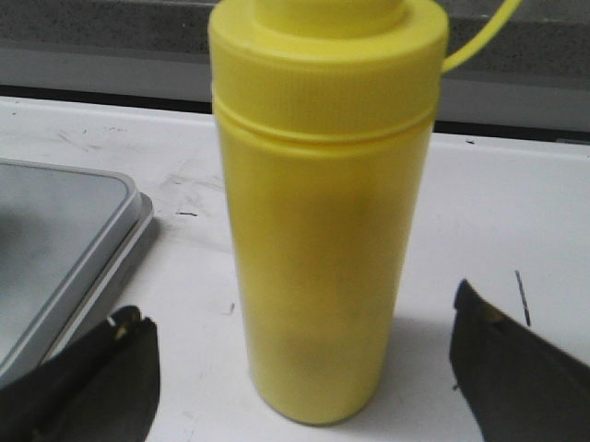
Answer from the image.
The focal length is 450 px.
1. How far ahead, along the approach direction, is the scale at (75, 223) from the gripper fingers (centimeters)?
Only counting the approach direction, the scale at (75, 223) is forward of the fingertip plane by 12.9cm.
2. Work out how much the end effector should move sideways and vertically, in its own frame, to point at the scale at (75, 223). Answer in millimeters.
To center the scale at (75, 223) on the tool axis, the gripper moves 121mm left and 22mm down.
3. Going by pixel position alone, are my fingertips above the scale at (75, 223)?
No.
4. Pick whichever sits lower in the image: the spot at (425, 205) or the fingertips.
The fingertips are lower in the image.
